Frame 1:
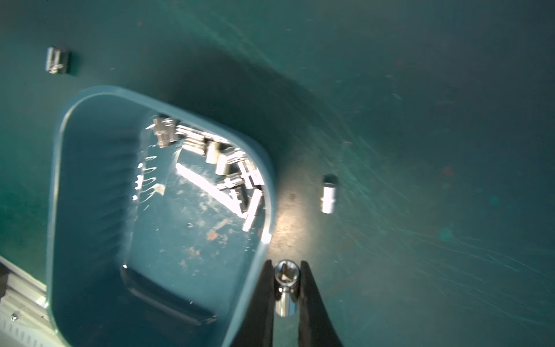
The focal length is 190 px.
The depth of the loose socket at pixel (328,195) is 17.2 centimetres.
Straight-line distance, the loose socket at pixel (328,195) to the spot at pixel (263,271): 9.9 centimetres.
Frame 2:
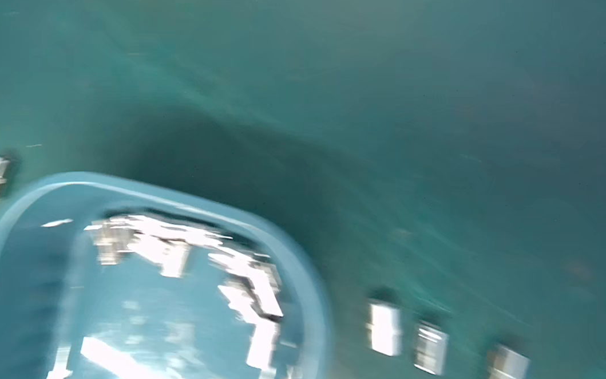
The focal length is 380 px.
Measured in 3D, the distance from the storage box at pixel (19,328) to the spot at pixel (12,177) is 9.1 centimetres.
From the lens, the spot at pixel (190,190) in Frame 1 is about 19.9 centimetres away.
